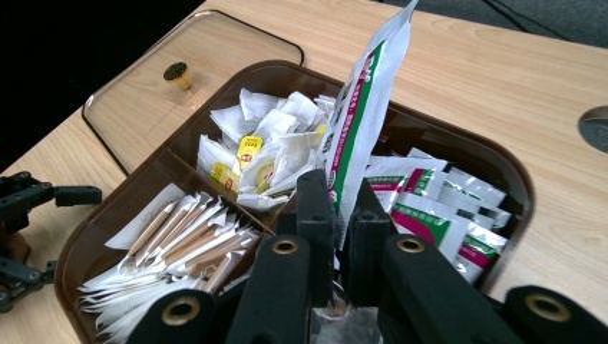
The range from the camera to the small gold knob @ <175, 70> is 0.38 metres.
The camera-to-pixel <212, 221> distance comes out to 0.24 metres.
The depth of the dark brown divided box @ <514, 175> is 0.19 metres.
